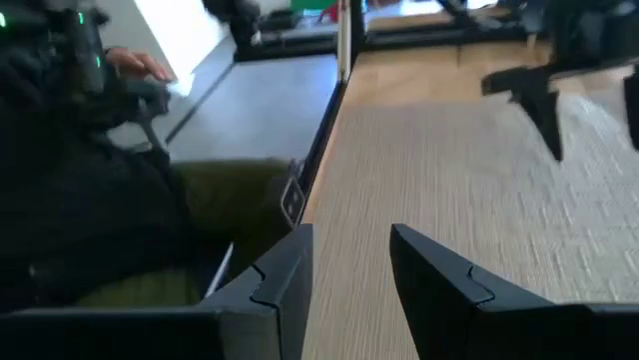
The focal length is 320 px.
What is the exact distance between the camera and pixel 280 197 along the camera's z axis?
0.335 metres

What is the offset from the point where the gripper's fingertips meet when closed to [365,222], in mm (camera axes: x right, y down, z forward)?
(35, 27, 247)

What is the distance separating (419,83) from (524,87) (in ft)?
0.834

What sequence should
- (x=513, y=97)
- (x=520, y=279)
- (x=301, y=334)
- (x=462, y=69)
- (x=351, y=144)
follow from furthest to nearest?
(x=462, y=69)
(x=351, y=144)
(x=513, y=97)
(x=520, y=279)
(x=301, y=334)

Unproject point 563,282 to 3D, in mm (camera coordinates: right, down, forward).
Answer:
(200, 85, 269)

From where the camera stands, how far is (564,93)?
0.452 metres

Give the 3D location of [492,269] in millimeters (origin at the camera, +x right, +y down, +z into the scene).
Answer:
(151, 80, 289)

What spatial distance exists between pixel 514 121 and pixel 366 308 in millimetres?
321

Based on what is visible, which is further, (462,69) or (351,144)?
(462,69)

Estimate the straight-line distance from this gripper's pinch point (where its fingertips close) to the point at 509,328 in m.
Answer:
0.063

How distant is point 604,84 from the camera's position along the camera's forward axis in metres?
0.449

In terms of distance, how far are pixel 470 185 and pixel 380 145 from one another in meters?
0.132

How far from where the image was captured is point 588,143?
375 millimetres

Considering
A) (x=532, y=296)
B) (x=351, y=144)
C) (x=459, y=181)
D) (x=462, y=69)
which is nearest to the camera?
(x=532, y=296)

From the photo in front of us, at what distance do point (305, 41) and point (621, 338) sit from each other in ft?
2.498

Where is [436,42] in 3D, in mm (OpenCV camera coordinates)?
(220, -270, 631)

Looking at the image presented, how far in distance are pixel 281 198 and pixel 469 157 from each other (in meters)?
0.236

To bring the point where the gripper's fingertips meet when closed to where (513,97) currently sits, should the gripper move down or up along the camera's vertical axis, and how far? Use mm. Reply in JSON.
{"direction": "up", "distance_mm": 101}

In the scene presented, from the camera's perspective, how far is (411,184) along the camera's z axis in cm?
38.3

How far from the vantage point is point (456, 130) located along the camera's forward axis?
439 mm

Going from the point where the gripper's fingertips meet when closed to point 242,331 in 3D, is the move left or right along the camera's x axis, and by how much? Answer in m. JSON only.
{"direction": "left", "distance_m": 0.021}

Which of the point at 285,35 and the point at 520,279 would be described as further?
the point at 285,35

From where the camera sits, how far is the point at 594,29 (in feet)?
0.895

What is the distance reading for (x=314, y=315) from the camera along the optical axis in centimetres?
29.2

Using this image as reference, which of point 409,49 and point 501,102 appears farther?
point 409,49

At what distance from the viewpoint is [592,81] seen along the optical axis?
0.459m

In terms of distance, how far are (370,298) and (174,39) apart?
317.7cm
